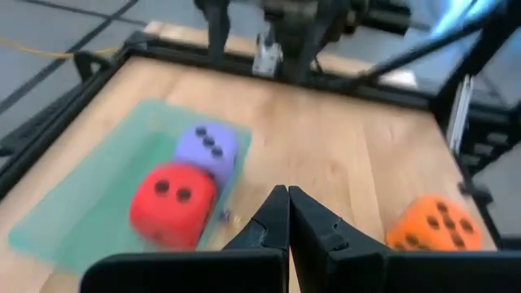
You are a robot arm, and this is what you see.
Input: Would cropping away the right half of this picture keep the red die near (x=171, y=207) in view?
A: no B: yes
Output: B
Input: Suppose the image is mirrored so that its top and bottom trade places. Is the red die near (x=171, y=207) then on the left or right side?
A: left B: right
Output: A
